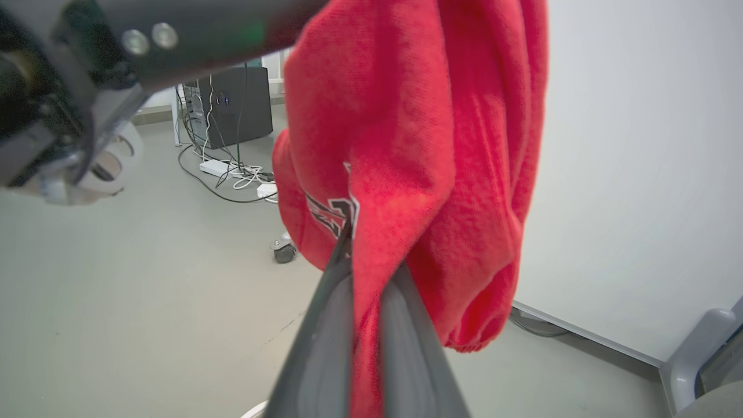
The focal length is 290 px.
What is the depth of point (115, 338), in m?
0.618
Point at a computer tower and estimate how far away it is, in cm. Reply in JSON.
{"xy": [233, 92], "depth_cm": 169.4}
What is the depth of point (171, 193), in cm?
123.5
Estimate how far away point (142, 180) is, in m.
1.325
